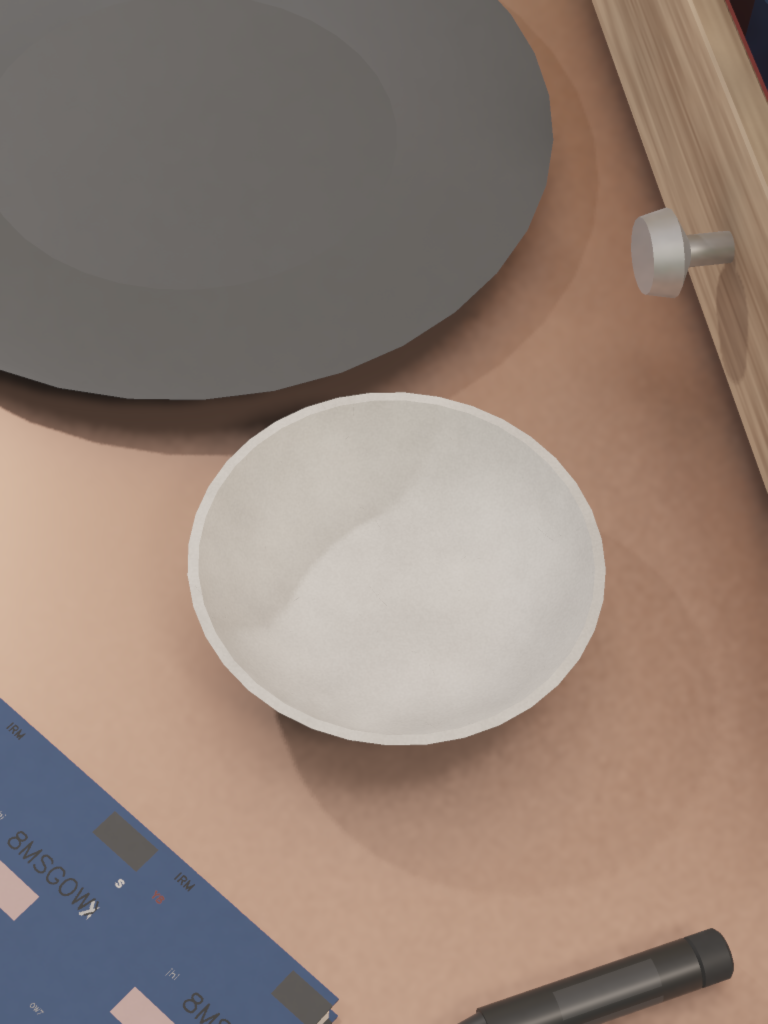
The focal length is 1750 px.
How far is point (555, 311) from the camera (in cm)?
58.8
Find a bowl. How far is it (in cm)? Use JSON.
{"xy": [396, 568], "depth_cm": 52.3}
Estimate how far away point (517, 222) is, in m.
0.590
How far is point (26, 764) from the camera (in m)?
0.472
